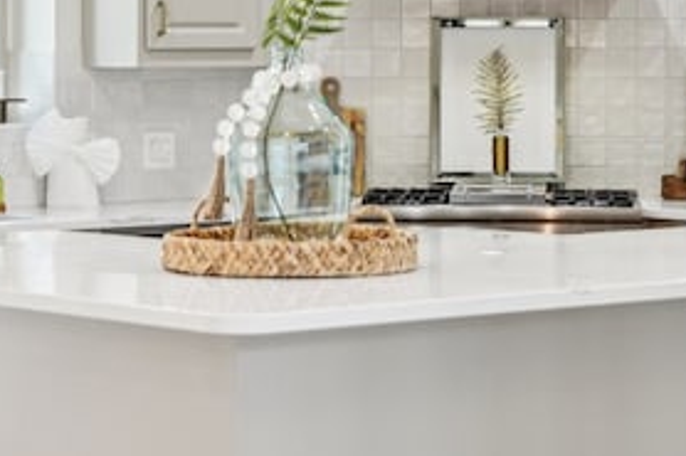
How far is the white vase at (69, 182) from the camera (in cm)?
587.9
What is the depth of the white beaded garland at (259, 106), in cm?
314.5
